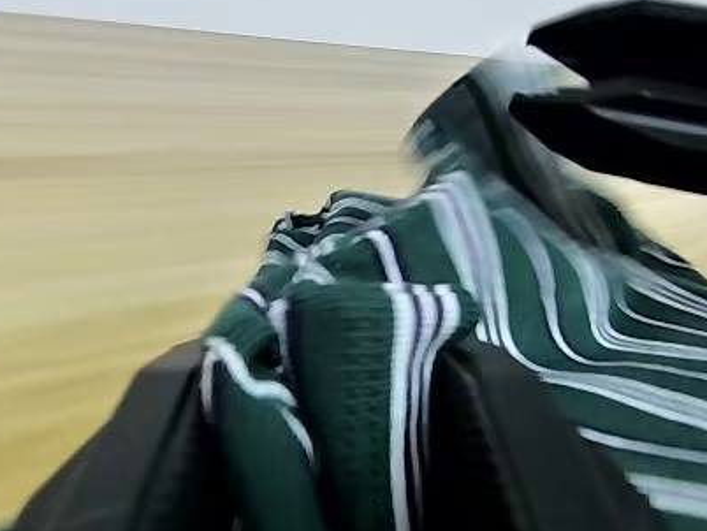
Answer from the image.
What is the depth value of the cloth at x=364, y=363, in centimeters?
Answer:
7.3 cm
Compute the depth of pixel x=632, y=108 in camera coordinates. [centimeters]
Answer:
17.2 cm
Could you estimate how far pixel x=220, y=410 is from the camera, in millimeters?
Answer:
70 mm
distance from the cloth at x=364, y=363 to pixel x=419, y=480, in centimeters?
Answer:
1.7 cm
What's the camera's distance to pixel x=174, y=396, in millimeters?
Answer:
67 mm
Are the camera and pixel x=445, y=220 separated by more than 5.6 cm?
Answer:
Yes
